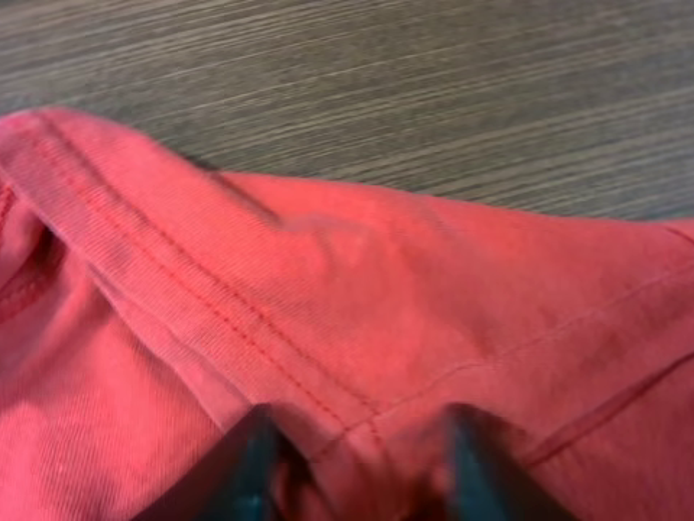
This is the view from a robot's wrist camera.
In the gripper frame, what's the up/down move from the current aim to the red cloth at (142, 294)? Give it in cm. Return JSON. Use signs: + is up.
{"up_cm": 2.0}

